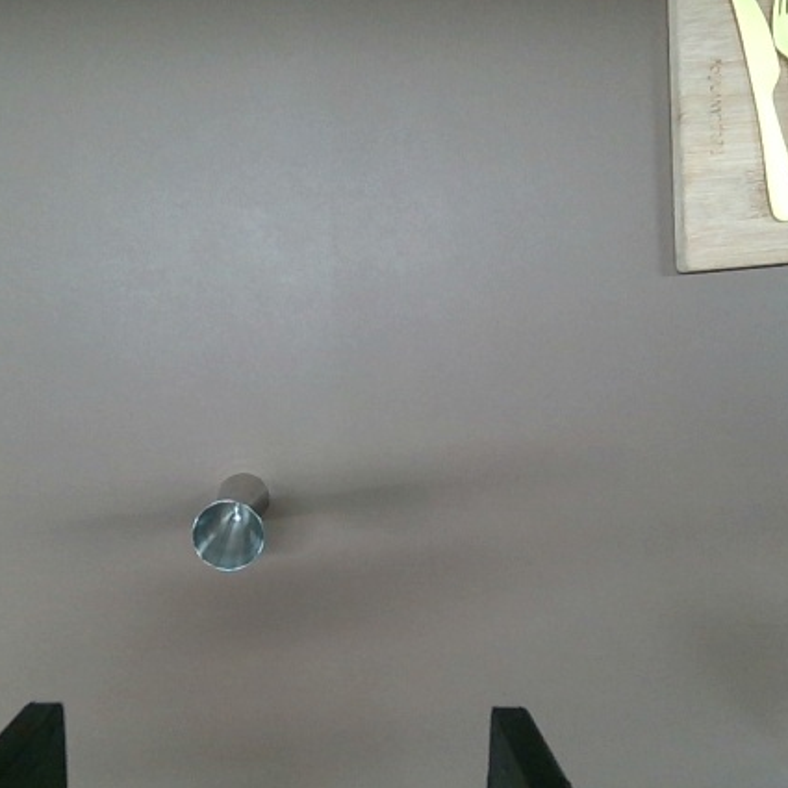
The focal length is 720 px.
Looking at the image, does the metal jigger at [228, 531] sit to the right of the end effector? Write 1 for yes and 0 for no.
0
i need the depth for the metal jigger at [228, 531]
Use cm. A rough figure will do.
About 48 cm.
